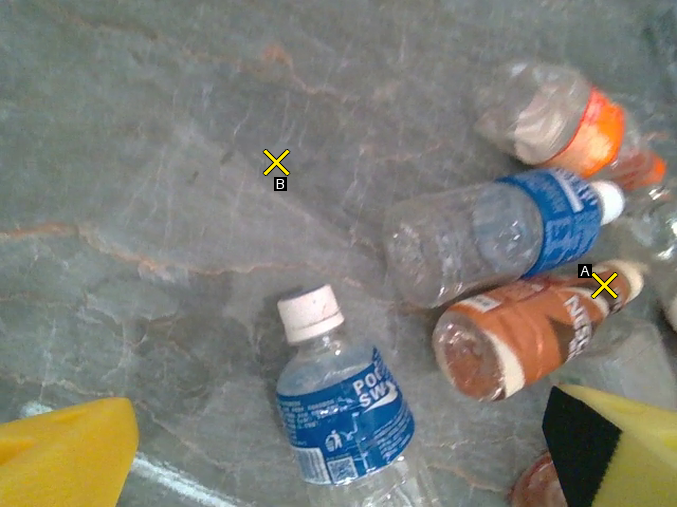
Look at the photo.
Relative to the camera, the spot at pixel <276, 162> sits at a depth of 25 cm.
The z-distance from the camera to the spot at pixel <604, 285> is 27 cm.
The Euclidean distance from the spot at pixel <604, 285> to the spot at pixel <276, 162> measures 23 cm.
